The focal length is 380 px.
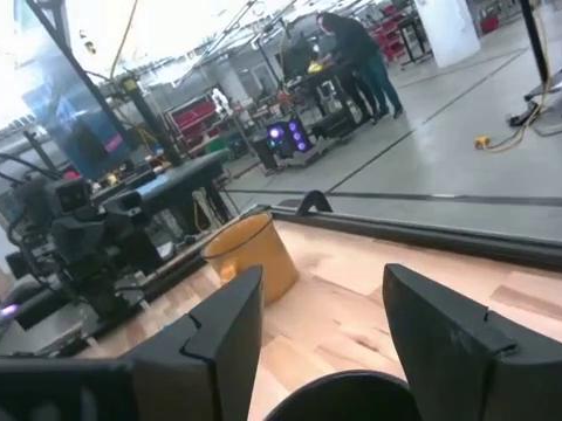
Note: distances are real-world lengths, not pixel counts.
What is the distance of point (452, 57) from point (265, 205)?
5845 mm

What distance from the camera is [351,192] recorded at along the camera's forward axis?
3413 mm

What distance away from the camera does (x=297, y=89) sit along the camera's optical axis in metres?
5.411

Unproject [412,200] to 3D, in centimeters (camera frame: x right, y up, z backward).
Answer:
(94.7, 7.1, -272.0)

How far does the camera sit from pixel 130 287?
0.750 meters

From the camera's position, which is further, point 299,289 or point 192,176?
point 192,176

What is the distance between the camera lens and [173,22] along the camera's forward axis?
17.660 feet

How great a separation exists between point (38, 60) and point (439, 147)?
10.176ft

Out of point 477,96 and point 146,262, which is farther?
point 477,96

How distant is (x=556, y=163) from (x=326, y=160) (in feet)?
9.140

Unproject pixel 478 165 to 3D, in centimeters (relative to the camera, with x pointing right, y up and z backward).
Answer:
(143.1, 32.7, -272.9)

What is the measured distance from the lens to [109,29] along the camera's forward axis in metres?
4.698

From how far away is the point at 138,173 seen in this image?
1.611 m

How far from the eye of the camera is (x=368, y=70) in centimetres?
475.8

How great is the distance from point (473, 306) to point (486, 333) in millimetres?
12

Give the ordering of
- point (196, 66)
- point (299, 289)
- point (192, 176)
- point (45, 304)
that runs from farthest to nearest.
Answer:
point (196, 66), point (192, 176), point (45, 304), point (299, 289)

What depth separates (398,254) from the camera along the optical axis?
1.559 ft

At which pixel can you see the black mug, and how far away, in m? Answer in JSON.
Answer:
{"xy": [338, 399], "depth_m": 0.219}
